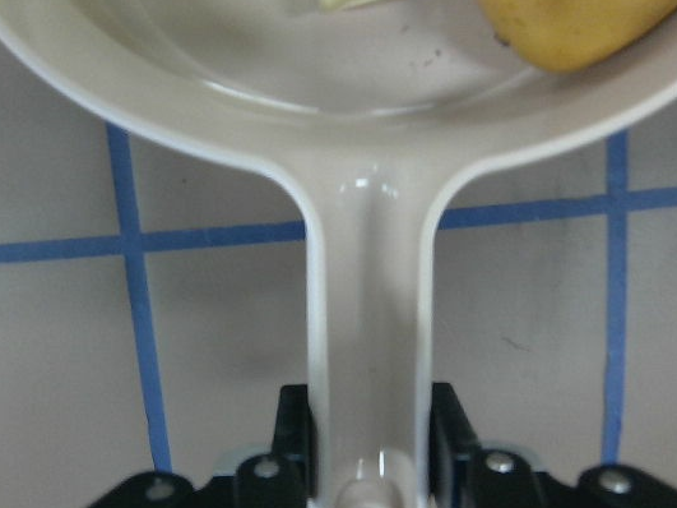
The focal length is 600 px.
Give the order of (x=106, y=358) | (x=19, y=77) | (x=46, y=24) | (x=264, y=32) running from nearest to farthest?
(x=46, y=24) < (x=264, y=32) < (x=19, y=77) < (x=106, y=358)

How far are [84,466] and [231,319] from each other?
11.1 cm

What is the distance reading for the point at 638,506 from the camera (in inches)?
3.84

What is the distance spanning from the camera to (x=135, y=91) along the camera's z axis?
0.511 ft

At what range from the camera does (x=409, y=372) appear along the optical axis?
144 millimetres

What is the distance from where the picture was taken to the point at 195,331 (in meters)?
0.297

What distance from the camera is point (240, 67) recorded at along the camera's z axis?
0.187 meters

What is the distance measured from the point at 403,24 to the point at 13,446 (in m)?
0.278

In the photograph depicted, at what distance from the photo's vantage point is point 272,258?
0.293 meters

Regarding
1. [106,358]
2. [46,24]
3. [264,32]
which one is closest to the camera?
[46,24]

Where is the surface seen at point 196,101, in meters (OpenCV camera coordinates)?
(-0.040, -0.043, 0.170)

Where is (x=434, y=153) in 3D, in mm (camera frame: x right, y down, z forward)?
(24, -25, 151)

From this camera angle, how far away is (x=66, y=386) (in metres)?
0.298

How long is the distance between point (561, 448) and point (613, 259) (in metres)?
0.103

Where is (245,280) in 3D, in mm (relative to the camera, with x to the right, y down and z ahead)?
(-46, 13, 294)

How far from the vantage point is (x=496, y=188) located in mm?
292

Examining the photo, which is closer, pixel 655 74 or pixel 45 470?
pixel 655 74

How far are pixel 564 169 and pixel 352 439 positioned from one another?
200 millimetres

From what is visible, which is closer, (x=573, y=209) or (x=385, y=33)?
(x=385, y=33)

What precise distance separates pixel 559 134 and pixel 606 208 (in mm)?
166

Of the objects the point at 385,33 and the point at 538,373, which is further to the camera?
the point at 538,373

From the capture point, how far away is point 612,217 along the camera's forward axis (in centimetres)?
29.8

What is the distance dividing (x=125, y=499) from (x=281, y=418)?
1.74 inches
